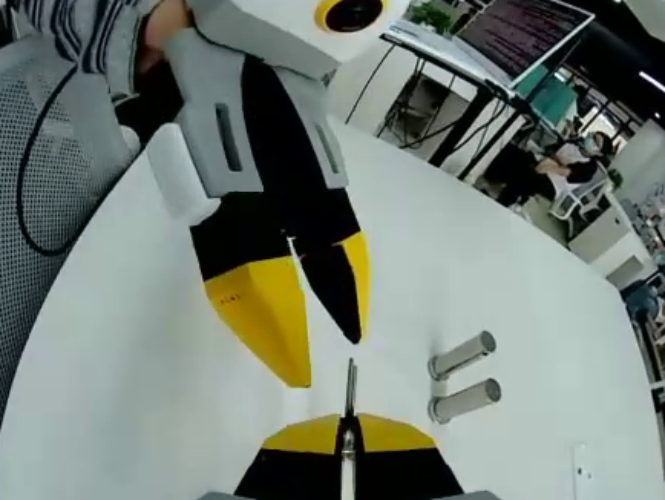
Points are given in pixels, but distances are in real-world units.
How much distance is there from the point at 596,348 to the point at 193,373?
0.65 m

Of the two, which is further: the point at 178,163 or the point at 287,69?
the point at 287,69

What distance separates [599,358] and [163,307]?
680mm

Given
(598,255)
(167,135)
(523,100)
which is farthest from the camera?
(598,255)

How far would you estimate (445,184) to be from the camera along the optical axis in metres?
0.49

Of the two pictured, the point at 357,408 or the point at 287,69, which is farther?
the point at 357,408

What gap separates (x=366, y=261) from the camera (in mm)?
144

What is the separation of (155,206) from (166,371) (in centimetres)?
14.5

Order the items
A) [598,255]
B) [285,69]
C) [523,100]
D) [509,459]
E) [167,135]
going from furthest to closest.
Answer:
[598,255] > [523,100] > [509,459] > [285,69] > [167,135]

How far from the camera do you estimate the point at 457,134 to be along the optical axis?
731 mm

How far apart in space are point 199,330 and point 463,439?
0.24 metres

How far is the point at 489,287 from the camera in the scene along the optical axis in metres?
0.38

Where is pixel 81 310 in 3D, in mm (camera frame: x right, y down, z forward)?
(-175, 39, 174)

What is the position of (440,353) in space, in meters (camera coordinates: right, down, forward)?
(0.102, 0.096, 0.282)

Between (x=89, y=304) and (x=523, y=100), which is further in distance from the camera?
(x=523, y=100)

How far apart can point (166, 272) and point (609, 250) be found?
354.2 centimetres

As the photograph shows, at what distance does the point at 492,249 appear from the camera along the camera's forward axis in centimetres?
44.2

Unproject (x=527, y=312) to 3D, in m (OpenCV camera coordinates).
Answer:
(0.273, 0.082, 0.390)

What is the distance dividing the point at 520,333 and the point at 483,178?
2135mm

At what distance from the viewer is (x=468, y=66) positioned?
1.426ft

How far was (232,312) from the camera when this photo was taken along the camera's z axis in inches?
3.85

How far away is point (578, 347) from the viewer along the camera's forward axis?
1.344 ft

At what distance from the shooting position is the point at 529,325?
37.4 centimetres
